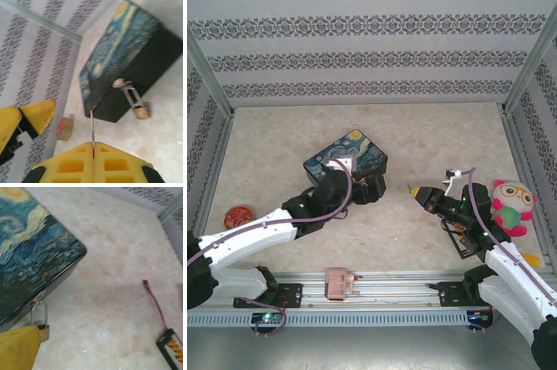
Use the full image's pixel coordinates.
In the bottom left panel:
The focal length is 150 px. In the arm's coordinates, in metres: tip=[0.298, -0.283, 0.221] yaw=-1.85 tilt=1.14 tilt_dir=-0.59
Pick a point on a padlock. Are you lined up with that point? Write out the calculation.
Padlock: at (43, 330)
Going straight down, the gripper lands at: (43, 360)
Error right in the picture ≈ -0.015 m
Error up in the picture ≈ 0.039 m
Picture right, in the arm's axes = (cos(yaw), sin(yaw)) = (cos(-1.85), sin(-1.85)) = (-0.276, -0.961)
Picture up, in the arm's axes = (-sin(yaw), cos(yaw)) = (0.961, -0.276)
Move = error right × picture right + error up × picture up = -0.015 × (-0.276, -0.961) + 0.039 × (0.961, -0.276) = (0.042, 0.004) m
New position = tip + move = (0.298, -0.283) + (0.042, 0.004) = (0.340, -0.279) m
Length of the move = √(0.042² + 0.004²) = 0.042 m
Lined up (within 0.02 m)? 0.042 ≥ 0.02, so no
